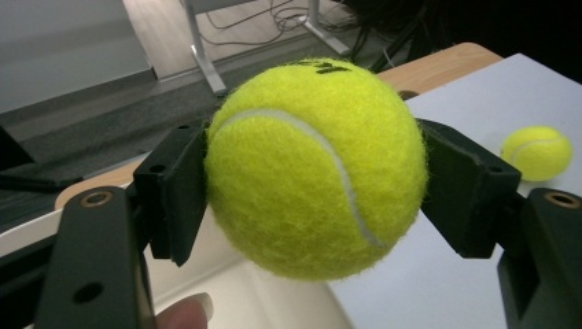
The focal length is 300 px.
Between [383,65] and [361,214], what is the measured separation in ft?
5.425

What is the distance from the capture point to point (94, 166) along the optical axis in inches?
51.06

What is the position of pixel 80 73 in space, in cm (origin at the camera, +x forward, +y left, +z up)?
(151.5, 108.0, 47.0)

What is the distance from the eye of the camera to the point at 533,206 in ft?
0.225

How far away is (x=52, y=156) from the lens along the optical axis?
1.331m

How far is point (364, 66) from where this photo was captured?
1.738m

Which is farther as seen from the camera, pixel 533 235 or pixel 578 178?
pixel 578 178

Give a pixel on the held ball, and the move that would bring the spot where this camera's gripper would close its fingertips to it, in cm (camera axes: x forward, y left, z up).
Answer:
[316, 167], offset (-3.0, -0.2, -0.5)

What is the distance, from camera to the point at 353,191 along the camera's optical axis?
0.078 m

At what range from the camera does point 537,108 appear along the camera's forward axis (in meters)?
0.463

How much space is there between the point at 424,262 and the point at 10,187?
1397mm

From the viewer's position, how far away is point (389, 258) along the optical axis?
30.9 centimetres

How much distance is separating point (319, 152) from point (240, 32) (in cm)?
217.6

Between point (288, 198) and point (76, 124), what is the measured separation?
69.26 inches

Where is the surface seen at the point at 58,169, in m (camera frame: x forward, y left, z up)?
(1.287, 1.013, -0.020)

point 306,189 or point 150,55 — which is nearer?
point 306,189

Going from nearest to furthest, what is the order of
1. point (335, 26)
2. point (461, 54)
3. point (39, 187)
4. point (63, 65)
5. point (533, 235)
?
point (533, 235) < point (461, 54) < point (39, 187) < point (63, 65) < point (335, 26)

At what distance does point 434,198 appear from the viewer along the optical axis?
9.6 cm
